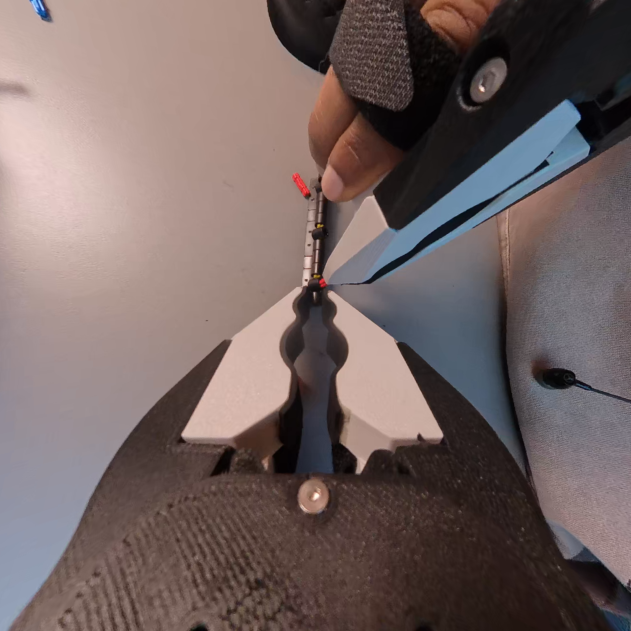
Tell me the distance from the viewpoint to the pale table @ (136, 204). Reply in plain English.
In this image, the depth of the pale table @ (136, 204) is roughly 5.6 inches.
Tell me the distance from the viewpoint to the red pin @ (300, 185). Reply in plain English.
In this image, the depth of the red pin @ (300, 185) is roughly 6.6 inches.
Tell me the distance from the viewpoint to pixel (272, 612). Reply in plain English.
In this image, the depth of pixel (272, 612) is roughly 1.5 inches.
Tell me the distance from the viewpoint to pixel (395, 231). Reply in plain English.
In this image, the depth of pixel (395, 231) is roughly 3.1 inches.
